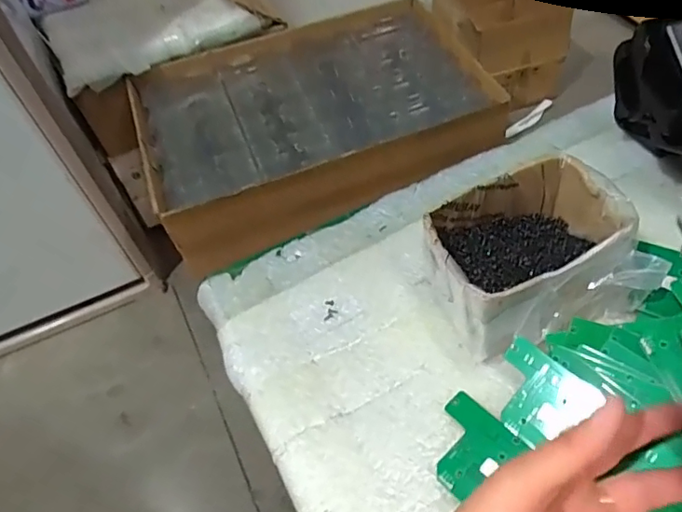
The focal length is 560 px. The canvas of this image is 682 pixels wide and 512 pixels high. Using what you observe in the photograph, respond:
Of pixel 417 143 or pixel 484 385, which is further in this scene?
pixel 417 143

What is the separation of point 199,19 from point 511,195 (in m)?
1.12

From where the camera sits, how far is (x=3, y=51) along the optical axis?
3.449ft

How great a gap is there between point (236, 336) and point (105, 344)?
3.839 ft

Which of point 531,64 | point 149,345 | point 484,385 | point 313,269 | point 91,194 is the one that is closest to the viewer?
point 484,385

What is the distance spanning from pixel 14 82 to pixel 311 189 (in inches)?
22.05

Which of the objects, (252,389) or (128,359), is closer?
(252,389)

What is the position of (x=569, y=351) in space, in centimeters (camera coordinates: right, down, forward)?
(14.8, 6.1, 34.6)

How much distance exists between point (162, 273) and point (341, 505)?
128.3 cm

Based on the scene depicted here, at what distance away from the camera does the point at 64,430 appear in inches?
53.35

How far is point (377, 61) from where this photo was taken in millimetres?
1317

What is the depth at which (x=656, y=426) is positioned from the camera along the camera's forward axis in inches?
9.92

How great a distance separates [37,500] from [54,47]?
0.98 meters

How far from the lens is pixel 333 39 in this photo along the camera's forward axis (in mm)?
1314

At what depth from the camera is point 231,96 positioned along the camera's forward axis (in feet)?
4.18

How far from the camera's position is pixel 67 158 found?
1228mm

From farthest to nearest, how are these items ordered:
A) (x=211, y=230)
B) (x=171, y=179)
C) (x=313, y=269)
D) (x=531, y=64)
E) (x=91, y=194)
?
(x=531, y=64) → (x=91, y=194) → (x=171, y=179) → (x=211, y=230) → (x=313, y=269)

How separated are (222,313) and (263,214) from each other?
2.053 feet

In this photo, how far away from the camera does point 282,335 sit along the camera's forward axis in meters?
0.41

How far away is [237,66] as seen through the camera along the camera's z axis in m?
1.28

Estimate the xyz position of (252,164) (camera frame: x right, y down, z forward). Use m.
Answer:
(-0.171, -0.178, 1.133)

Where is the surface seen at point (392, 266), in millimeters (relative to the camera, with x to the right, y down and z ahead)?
(42, 9, 445)
